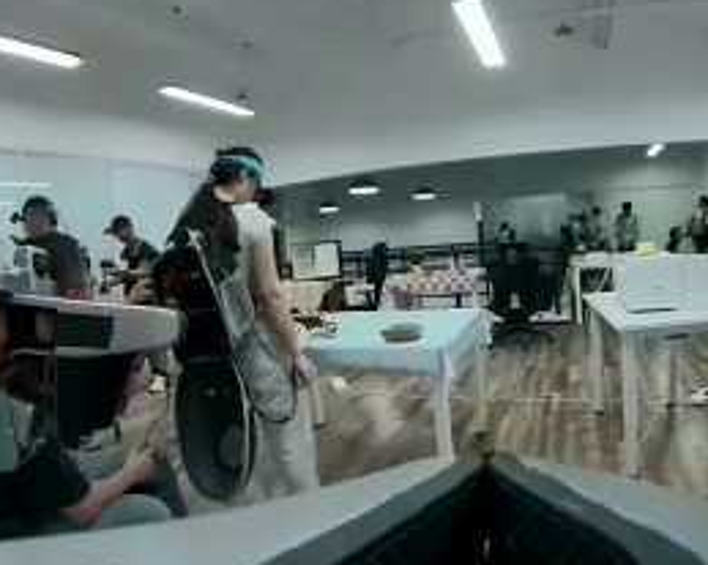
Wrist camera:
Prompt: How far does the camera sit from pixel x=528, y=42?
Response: Its depth is about 153.5 in.

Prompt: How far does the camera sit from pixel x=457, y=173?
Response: Its depth is about 208.3 in.

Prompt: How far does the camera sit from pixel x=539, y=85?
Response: Its depth is about 157.2 in.

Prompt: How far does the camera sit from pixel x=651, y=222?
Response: Its depth is about 166.1 in.

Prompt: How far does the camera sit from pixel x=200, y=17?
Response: Its depth is about 152.2 in.

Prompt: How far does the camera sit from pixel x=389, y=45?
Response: Its depth is about 172.1 in.

